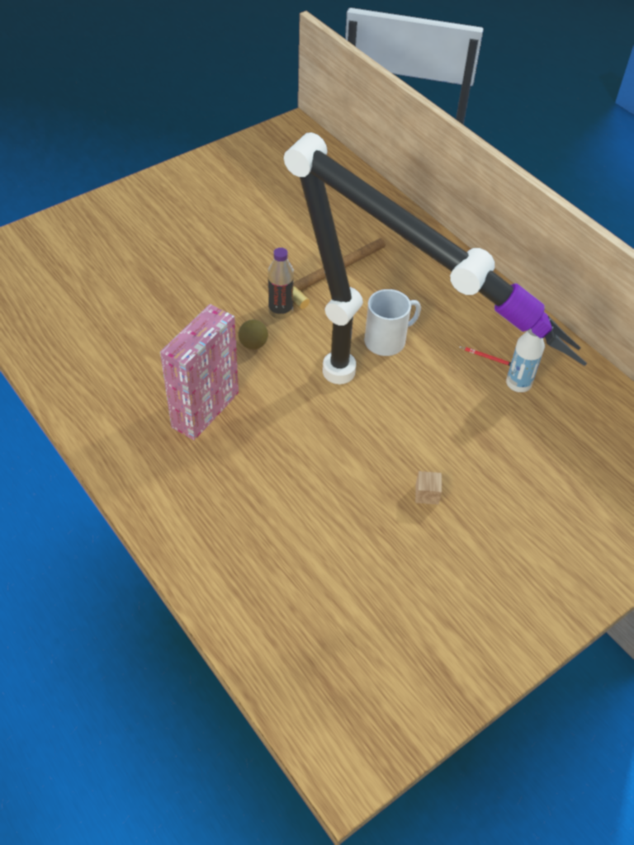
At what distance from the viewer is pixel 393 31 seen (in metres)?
2.904

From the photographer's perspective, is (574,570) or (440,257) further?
(574,570)

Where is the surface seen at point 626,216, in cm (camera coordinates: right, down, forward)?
(120.7, -80.4, 364.1)

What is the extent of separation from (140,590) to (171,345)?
1.086 metres

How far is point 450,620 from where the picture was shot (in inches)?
64.27

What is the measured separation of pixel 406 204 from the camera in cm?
233.2

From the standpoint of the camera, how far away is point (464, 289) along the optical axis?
151.6 cm

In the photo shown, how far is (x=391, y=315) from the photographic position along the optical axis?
203.6cm

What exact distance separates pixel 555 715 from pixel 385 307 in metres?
1.167

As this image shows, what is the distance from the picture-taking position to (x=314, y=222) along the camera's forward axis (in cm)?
168.1

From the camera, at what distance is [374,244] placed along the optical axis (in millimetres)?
2197

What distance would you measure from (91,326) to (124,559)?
33.36 inches

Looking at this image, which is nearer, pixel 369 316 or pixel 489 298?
pixel 489 298

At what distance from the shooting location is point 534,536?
1.744m

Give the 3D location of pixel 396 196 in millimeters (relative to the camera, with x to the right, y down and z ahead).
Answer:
(201, -569, 2348)

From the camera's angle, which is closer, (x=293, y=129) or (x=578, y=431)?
(x=578, y=431)

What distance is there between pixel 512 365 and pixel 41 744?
1.472 meters
